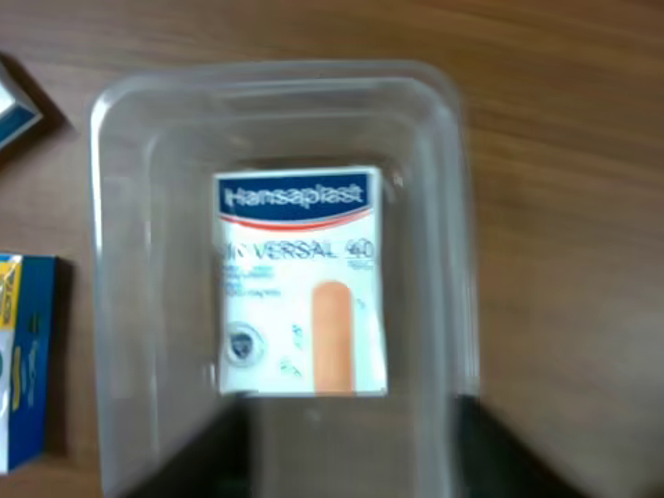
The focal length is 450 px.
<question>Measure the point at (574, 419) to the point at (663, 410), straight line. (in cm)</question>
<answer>5.5 cm</answer>
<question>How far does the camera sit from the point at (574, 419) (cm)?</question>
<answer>25.4 cm</answer>
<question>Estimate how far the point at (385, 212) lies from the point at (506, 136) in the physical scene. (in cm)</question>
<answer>8.4 cm</answer>
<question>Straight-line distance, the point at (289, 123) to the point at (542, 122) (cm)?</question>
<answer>14.8 cm</answer>
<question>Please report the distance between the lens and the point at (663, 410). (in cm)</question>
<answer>25.2 cm</answer>
